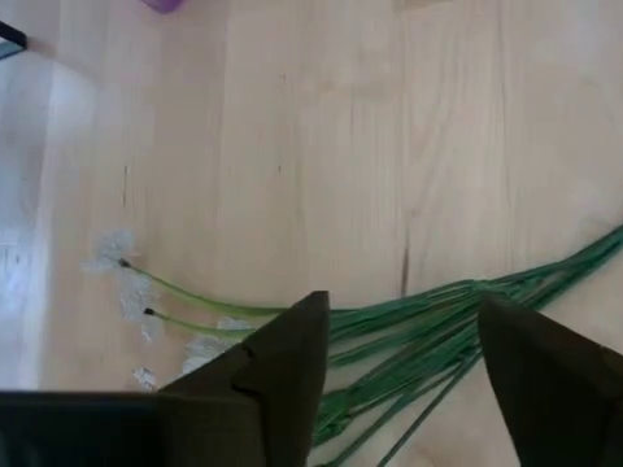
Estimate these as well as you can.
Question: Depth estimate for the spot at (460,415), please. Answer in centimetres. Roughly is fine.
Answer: 16 centimetres

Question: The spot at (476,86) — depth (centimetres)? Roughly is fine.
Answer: 18 centimetres

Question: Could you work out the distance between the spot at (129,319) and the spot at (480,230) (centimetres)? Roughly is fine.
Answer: 19 centimetres

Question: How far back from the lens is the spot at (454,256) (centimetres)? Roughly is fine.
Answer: 17 centimetres

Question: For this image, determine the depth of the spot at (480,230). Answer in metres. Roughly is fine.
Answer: 0.17 metres

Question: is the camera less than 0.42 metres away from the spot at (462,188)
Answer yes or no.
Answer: yes

